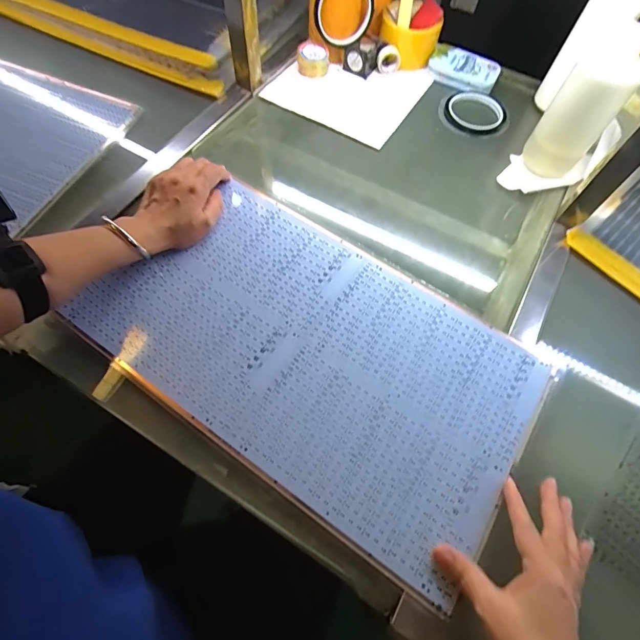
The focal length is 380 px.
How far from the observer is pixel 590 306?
45.6 cm

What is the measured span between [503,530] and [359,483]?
0.465 feet

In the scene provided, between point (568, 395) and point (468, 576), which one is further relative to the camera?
point (568, 395)

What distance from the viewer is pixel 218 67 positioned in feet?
1.946

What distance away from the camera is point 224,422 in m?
0.368

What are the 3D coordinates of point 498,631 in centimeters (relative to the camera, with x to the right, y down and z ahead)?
(12.5, 21.8, 26.7)

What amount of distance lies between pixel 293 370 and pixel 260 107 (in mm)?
416

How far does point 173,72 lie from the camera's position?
0.624m

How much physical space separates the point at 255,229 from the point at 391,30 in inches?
16.16

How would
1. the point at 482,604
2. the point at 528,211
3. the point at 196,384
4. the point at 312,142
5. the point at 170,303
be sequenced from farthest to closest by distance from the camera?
the point at 312,142 > the point at 528,211 > the point at 170,303 > the point at 196,384 > the point at 482,604

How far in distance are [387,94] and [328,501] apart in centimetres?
62.4

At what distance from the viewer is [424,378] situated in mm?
397

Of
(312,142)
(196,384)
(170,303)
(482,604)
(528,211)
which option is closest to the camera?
(482,604)

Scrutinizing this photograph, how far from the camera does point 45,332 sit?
16.15 inches

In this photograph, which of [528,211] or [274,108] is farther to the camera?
[274,108]

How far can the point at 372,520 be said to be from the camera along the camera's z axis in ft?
1.098

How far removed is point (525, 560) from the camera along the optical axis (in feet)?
0.969

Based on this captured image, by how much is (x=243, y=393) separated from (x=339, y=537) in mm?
157

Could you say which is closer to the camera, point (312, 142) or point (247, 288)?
point (247, 288)

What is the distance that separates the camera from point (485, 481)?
353 millimetres

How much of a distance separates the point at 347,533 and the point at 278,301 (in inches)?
9.44

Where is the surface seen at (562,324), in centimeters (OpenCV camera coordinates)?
(28.5, 0.5, 44.6)

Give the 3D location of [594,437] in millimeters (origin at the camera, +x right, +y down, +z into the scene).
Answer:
(280, 120, 388)
